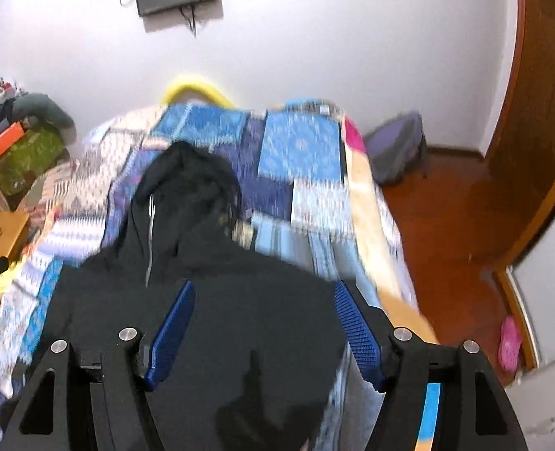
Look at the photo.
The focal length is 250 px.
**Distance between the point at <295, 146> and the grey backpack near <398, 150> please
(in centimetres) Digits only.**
85.9

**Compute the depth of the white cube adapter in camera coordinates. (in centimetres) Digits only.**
No white cube adapter visible

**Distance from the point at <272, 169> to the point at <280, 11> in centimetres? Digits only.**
95.9

